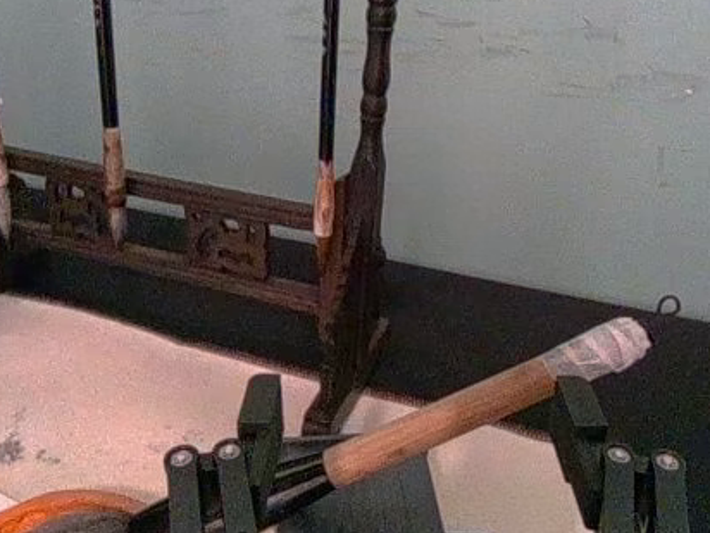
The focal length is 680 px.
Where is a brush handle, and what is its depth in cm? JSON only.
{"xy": [610, 345], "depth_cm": 23.4}
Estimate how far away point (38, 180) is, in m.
0.604
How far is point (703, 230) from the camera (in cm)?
44.6
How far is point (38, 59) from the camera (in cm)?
56.7
